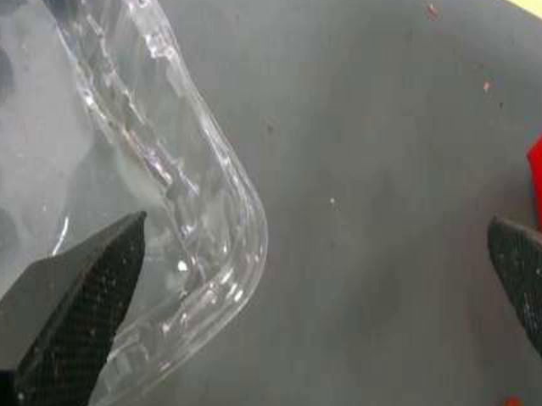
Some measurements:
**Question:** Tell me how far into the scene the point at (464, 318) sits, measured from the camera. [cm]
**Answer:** Looks like 16.5 cm.

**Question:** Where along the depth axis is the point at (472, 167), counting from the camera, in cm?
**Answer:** 20.4 cm.

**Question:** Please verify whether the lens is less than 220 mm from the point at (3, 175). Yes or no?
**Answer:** Yes.

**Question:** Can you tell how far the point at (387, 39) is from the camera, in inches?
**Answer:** The depth is 9.3 in.

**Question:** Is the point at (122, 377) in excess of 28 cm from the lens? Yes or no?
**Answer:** No.

